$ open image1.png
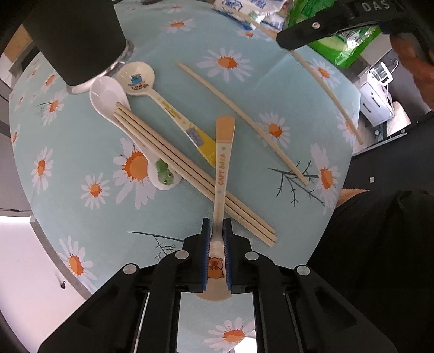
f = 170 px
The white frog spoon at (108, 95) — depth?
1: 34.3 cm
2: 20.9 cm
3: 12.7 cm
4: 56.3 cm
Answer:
3
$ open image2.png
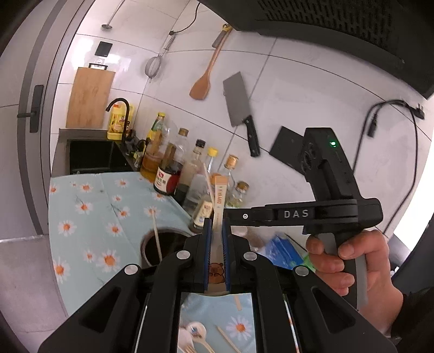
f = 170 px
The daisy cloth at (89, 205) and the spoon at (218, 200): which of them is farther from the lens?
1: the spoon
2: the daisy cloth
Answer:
2
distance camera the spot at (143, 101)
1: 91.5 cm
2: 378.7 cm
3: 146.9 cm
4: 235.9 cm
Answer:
1
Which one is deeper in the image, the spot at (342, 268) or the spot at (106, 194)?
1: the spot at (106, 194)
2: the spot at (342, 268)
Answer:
1
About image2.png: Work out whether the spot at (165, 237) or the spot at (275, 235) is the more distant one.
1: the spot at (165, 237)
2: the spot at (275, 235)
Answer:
2
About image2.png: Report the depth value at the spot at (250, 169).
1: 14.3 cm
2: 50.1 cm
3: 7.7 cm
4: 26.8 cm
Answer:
2
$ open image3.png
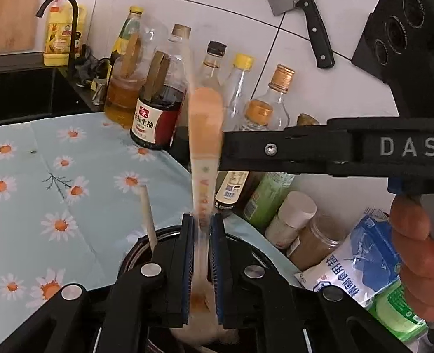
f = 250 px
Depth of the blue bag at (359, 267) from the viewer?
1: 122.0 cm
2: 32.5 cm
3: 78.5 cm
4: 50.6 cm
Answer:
2
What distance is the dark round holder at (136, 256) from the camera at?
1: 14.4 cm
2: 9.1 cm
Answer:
1
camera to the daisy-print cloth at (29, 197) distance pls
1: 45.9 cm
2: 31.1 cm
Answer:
2
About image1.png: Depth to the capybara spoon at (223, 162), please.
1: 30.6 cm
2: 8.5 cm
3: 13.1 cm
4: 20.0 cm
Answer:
3
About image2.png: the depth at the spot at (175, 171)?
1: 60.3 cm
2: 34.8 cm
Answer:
1
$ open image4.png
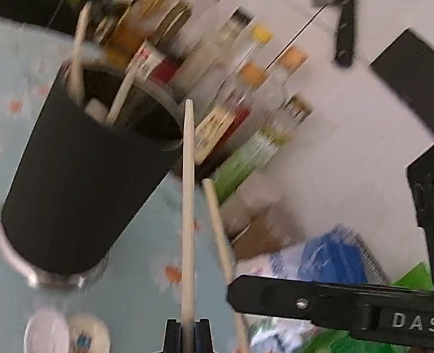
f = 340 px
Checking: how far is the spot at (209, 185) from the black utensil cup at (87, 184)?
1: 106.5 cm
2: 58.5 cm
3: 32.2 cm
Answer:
3
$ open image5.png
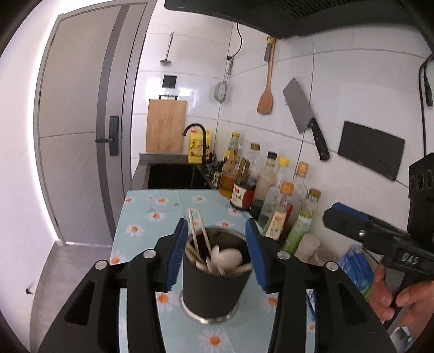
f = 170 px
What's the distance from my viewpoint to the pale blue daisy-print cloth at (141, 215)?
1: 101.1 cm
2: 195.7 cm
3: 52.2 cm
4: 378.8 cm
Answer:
3
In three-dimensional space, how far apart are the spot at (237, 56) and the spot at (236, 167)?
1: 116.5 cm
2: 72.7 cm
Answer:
2
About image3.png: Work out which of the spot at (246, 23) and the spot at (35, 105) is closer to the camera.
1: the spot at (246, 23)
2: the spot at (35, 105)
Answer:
1
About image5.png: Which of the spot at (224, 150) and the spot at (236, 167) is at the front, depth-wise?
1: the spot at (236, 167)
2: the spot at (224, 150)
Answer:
1
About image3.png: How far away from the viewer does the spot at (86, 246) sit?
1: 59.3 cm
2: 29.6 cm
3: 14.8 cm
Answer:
2
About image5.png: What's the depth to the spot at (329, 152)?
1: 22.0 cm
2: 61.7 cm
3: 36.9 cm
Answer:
3
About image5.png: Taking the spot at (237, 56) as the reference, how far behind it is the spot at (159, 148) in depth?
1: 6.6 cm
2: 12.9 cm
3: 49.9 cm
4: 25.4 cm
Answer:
4
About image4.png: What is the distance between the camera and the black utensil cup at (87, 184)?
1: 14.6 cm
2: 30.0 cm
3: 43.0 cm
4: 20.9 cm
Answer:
4
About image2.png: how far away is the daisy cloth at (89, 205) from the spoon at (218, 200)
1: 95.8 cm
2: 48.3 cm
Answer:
2
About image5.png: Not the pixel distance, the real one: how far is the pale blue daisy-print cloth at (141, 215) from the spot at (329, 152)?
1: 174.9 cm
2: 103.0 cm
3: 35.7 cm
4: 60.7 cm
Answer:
4
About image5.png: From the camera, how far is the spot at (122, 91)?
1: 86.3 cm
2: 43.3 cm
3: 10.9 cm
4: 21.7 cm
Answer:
1
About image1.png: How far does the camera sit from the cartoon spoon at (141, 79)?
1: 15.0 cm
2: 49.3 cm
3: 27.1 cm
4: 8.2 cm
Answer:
1
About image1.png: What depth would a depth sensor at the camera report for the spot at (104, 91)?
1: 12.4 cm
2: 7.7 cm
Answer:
1
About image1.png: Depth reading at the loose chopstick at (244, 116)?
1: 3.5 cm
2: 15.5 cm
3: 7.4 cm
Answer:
2
